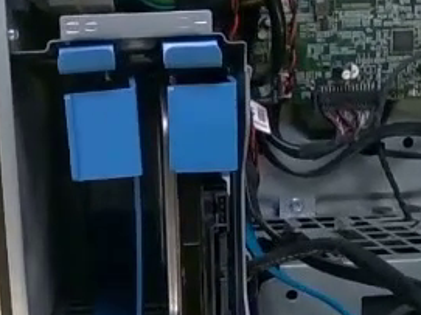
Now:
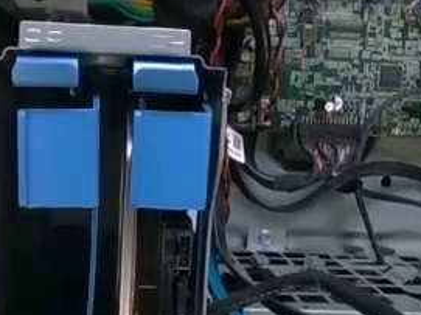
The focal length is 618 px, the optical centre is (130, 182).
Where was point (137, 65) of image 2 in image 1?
[166, 46]
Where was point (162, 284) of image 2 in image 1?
[204, 241]
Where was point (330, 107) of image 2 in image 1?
[347, 75]
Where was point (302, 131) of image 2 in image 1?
[322, 100]
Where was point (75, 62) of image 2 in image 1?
[111, 48]
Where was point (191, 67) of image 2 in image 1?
[214, 43]
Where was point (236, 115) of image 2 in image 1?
[259, 90]
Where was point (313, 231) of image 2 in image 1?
[341, 196]
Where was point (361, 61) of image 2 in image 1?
[373, 29]
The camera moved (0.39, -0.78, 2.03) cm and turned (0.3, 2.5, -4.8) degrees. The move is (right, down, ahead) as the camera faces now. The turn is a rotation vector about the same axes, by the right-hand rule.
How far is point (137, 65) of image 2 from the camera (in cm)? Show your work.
In image 1: (166, 46)
Lens distortion: small
With the camera's turn undone = (166, 46) rotated by (-0.3, -2.5, 4.8) degrees = (150, 52)
Disparity in x = 150 − 137 = 13 px
Pixels from centre = 150 − 130 = 20 px
Depth = (focal length × move right − pixels from centre × move ahead) ÷ disparity = (618 × 0.39 − 20 × 2.03) ÷ 13 = (241.02 − 40.6) ÷ 13 = 200.42 ÷ 13 = 15.4 cm
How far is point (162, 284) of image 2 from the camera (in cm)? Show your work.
In image 1: (204, 241)
Lens distortion: small
With the camera's turn undone = (204, 241) rotated by (-0.3, -2.5, 4.8) degrees = (172, 249)
Disparity in y = 249 − 284 = -35 px
Pixels from centre = 249 − 182 = 67 px
Depth = (focal length × move down − pixels from centre × move ahead) ÷ disparity = (618 × (-0.78) − 67 × 2.03) ÷ (-35) = (-482.04 − 136.01) ÷ (-35) = -618.05 ÷ (-35) = 17.7 cm
